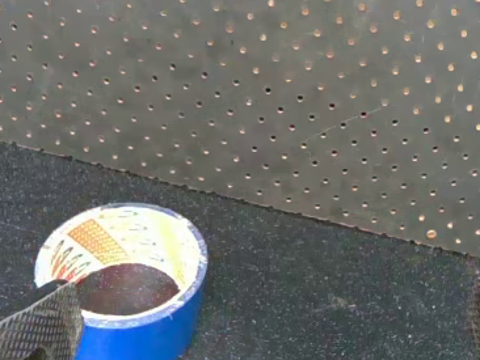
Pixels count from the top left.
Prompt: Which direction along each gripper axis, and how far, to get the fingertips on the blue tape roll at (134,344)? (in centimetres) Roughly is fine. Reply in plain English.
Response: Move 7cm left, 11cm down and 6cm forward.

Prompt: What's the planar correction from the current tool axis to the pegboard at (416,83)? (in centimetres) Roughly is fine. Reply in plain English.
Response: Go 10cm right and 3cm down.

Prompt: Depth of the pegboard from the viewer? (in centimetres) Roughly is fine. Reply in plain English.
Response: 33cm.

